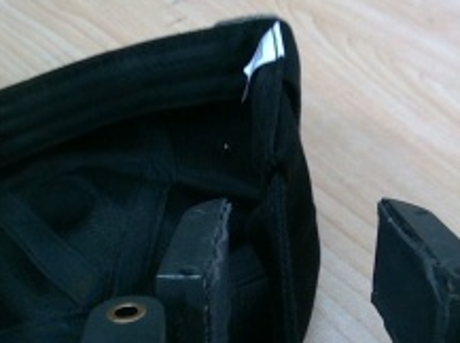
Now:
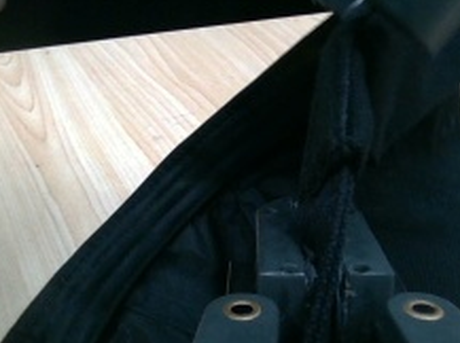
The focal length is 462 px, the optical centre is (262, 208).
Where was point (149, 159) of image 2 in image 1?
hidden
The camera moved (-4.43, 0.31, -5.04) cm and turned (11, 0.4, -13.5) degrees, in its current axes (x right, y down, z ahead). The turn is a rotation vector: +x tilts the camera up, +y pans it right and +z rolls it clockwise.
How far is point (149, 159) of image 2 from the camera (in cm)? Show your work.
Match in image 1: hidden, so can't triangulate
Depth by eye ≈ 30.9 cm
